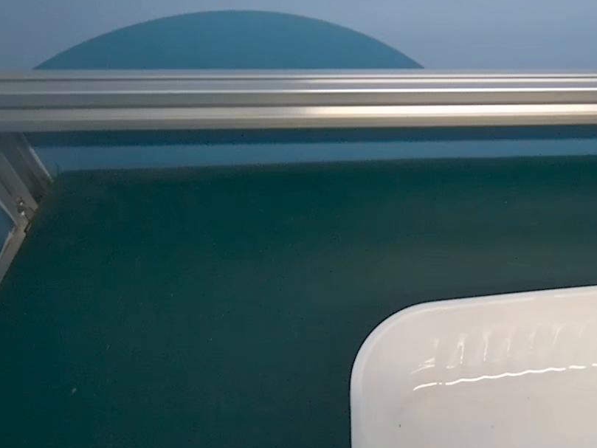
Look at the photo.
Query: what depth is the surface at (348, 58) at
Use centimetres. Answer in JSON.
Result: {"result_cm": 41.9}
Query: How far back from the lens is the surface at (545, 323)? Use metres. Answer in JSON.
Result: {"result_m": 0.262}
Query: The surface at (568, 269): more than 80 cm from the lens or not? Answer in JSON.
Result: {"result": false}
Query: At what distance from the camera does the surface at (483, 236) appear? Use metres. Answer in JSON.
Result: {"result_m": 0.380}
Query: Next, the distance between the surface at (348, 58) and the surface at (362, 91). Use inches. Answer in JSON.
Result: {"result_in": 1.6}
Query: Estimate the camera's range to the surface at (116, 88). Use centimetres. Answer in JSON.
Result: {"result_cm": 41.9}
